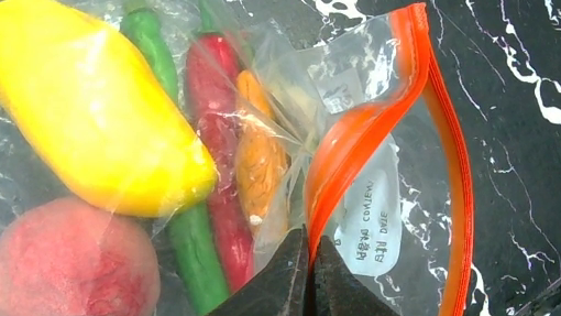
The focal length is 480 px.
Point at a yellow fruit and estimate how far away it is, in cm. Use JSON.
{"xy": [74, 86], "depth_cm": 21.8}
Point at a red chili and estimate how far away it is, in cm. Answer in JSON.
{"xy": [213, 67], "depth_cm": 25.5}
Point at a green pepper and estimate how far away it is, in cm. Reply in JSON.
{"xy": [187, 229], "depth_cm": 23.9}
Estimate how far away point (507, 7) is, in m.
0.327
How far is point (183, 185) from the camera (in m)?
0.231
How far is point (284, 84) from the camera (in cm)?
27.2
